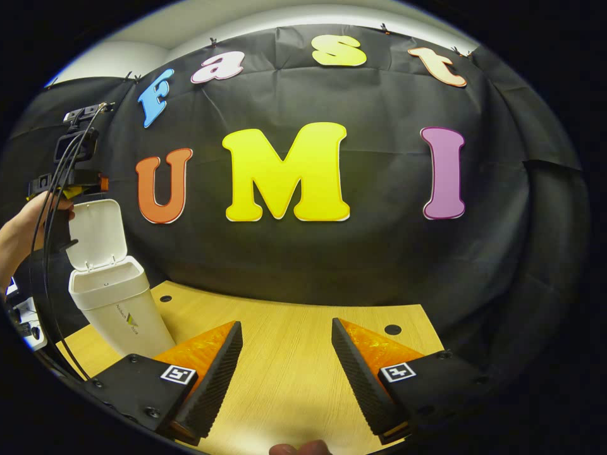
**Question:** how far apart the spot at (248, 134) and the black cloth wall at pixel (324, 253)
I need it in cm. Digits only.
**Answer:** 44.7

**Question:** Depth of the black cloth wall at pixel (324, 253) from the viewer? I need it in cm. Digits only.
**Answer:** 55.8

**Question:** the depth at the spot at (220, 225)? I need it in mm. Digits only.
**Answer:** 584

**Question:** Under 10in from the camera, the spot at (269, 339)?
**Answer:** no

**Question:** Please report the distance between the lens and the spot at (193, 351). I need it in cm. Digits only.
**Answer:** 8.4

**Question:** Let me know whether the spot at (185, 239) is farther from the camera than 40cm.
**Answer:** yes

